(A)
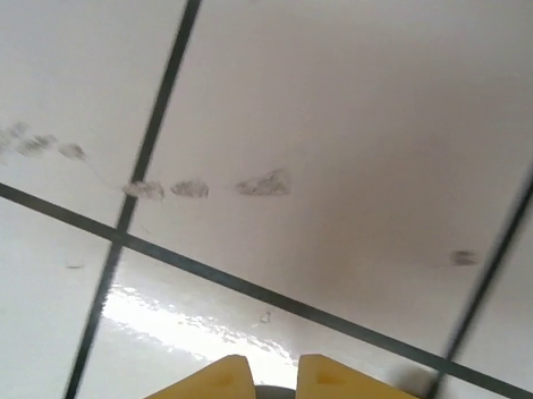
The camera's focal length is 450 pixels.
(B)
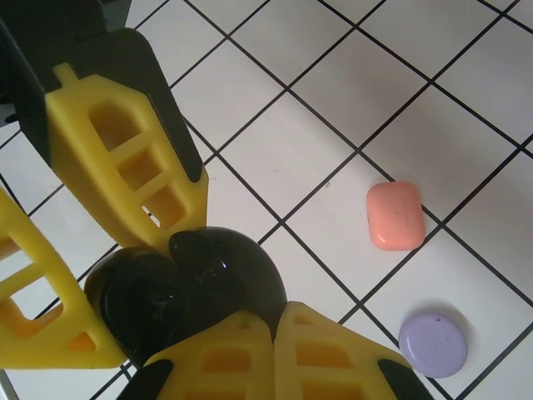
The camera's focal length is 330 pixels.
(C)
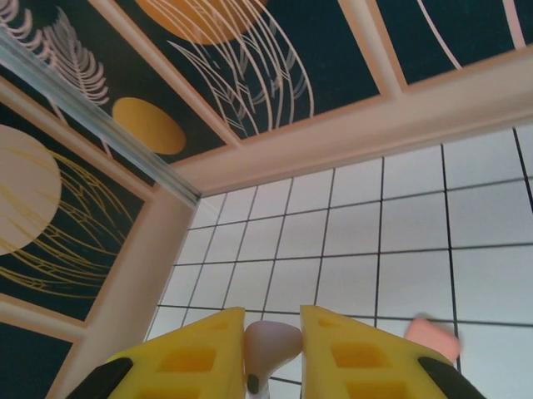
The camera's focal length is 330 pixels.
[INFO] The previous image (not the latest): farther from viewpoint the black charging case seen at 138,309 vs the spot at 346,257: The spot at 346,257.
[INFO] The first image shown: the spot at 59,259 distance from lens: 5.2 in.
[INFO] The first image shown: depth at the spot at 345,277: 4.9 in.
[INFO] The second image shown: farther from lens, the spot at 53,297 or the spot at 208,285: The spot at 53,297.
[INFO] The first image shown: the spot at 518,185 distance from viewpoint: 4.6 in.
